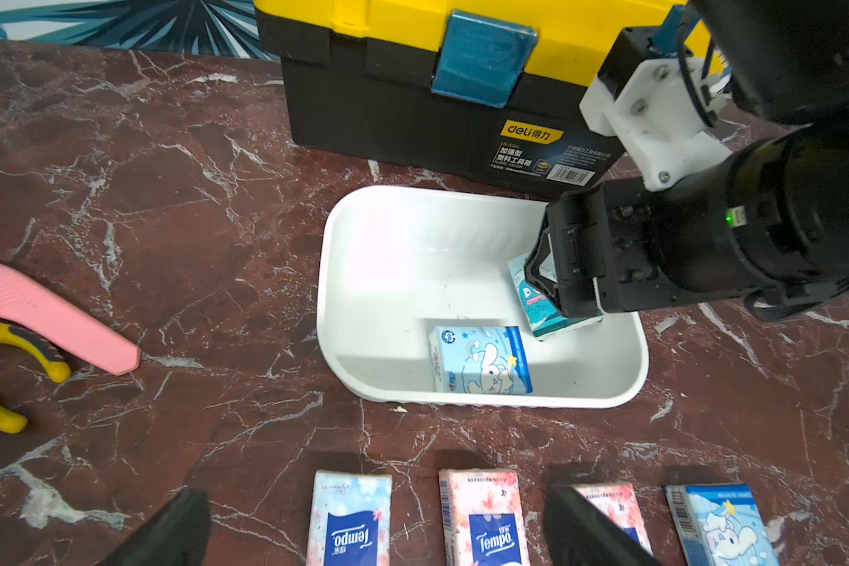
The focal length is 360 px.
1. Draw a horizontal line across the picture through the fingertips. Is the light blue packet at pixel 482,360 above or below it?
above
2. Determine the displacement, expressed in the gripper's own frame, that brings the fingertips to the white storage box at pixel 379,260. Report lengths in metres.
right 0.004 metres, down 0.034 metres and forward 0.256 metres
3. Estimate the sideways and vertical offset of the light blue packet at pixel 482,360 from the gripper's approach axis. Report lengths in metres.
right 0.083 metres and down 0.077 metres
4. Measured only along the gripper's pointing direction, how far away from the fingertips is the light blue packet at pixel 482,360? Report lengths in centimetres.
16.7 centimetres
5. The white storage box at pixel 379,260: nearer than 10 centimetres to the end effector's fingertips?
nope
